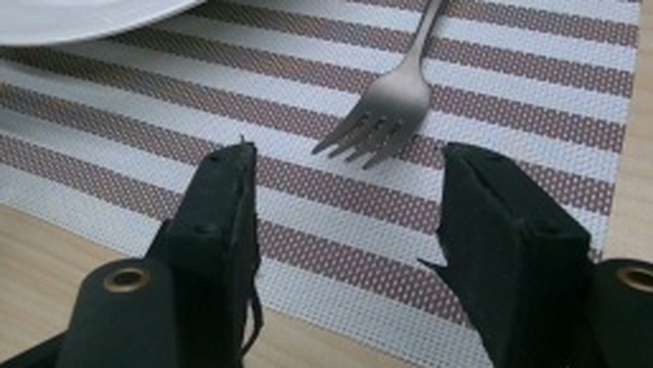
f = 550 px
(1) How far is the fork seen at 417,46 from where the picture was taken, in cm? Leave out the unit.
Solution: 20.1
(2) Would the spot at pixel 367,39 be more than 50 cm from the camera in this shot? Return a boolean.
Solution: false
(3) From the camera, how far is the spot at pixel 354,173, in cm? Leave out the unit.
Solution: 18.3
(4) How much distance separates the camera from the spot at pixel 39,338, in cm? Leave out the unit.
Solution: 16.9
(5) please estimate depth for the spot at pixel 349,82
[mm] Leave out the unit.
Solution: 203
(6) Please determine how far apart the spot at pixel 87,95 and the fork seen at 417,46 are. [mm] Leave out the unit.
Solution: 132
